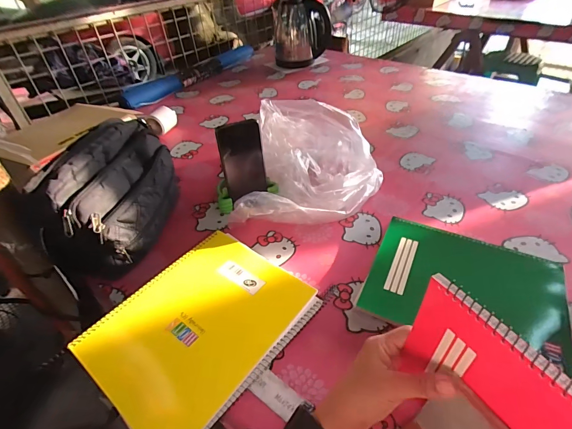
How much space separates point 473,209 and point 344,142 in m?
0.272

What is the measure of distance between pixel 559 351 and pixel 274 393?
0.341 meters

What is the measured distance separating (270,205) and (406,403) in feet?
1.054

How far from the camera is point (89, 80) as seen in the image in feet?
4.057

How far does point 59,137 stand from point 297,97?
660 millimetres

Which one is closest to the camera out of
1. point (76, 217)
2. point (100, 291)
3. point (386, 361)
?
point (386, 361)

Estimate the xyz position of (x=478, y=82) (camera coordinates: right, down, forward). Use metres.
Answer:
(0.624, -0.426, 1.062)

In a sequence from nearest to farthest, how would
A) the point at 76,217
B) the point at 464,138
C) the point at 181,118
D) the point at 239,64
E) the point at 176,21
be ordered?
the point at 76,217, the point at 464,138, the point at 181,118, the point at 176,21, the point at 239,64

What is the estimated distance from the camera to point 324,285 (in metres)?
0.500

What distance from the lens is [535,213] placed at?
59.1cm

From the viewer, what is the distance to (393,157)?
2.447ft

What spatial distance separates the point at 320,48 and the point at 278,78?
0.232m

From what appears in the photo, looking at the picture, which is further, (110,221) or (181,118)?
(181,118)

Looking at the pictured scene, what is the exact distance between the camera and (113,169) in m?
0.499

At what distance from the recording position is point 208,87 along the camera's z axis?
112.4cm

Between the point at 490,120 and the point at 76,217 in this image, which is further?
the point at 490,120

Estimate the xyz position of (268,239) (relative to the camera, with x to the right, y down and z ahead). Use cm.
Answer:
(-3.0, 4.3, 57.4)

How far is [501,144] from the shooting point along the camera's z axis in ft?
2.499

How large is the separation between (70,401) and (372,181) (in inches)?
48.15

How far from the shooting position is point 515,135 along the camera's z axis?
79.5 centimetres

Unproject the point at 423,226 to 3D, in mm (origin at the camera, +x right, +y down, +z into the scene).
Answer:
(229, 21, 549)

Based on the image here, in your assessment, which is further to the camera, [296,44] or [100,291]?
[296,44]

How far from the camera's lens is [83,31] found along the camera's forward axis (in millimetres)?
971
